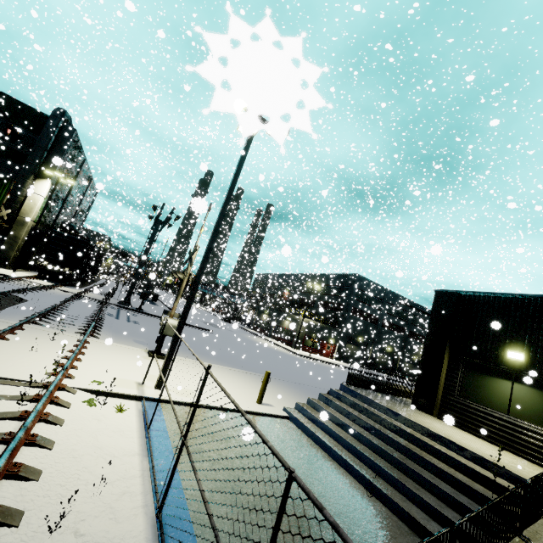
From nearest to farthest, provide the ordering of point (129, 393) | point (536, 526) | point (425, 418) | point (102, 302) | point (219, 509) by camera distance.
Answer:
point (219, 509) → point (536, 526) → point (129, 393) → point (425, 418) → point (102, 302)

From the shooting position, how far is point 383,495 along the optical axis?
614cm

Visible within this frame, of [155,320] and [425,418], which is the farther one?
[155,320]

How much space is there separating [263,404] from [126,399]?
4.75 m

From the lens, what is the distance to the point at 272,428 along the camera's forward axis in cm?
838

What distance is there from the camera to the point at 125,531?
3.51m

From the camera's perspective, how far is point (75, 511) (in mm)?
3551

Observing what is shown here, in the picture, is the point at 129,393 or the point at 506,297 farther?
the point at 506,297

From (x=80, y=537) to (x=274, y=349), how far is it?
31063 mm

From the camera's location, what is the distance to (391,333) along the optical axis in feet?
167

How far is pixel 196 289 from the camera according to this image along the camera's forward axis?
8.70 meters

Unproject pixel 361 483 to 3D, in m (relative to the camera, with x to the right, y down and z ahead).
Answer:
(2.21, 5.18, 6.64)

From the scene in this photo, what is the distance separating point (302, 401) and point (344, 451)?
4.52 meters

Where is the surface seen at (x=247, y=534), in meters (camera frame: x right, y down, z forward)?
(-0.36, 3.93, 4.05)

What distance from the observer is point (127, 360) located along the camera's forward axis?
10.0 metres

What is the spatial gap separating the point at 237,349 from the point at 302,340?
20071 millimetres

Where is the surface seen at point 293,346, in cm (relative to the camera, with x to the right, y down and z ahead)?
(339, 1132, 4094)

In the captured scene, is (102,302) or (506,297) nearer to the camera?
(506,297)

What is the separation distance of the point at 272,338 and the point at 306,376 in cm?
2644

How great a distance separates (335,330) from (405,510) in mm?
39880

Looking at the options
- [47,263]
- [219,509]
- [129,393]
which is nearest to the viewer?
[219,509]

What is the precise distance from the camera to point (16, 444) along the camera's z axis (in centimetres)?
390

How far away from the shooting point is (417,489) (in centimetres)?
624
